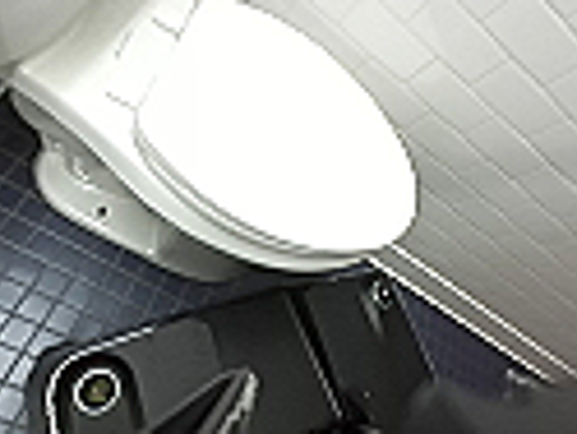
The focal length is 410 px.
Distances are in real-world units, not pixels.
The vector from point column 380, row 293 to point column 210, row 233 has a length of 47.5 centimetres.
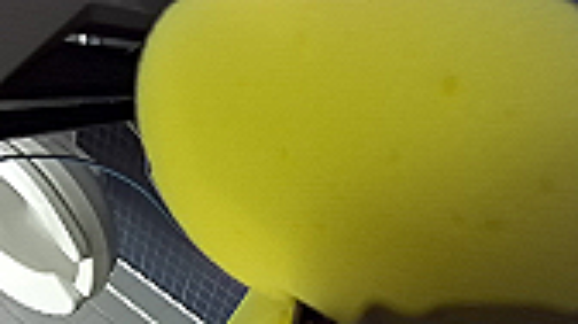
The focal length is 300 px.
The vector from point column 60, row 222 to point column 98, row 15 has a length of 43.5 centimetres.
